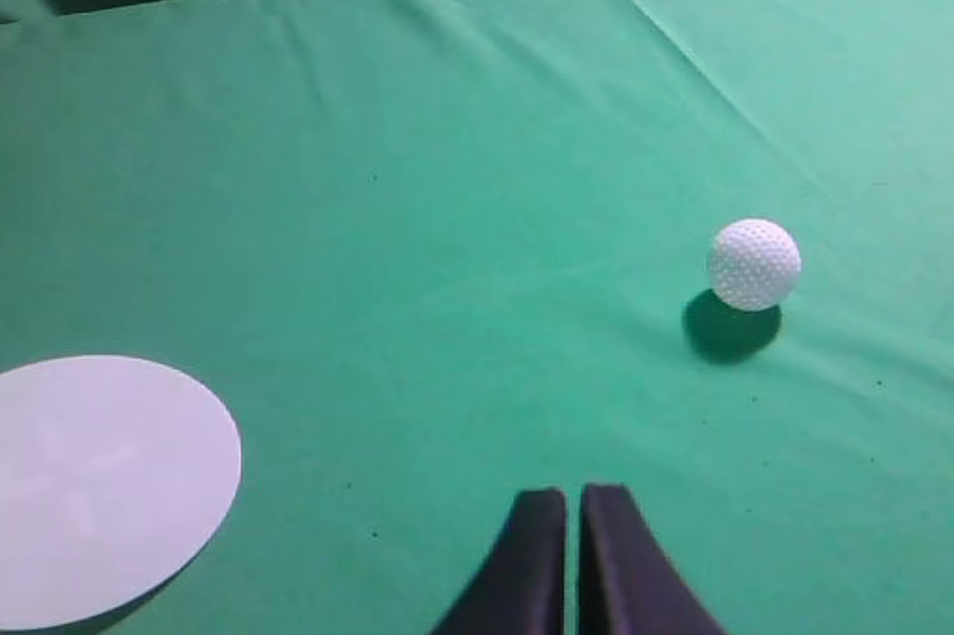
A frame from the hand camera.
The ball lands on which side, left or right, if the image is flipped side-to-side?
Answer: Left.
Which half of the picture (right or left) would you mask so that the white plate at (101, 460) disappears?
Answer: Left.
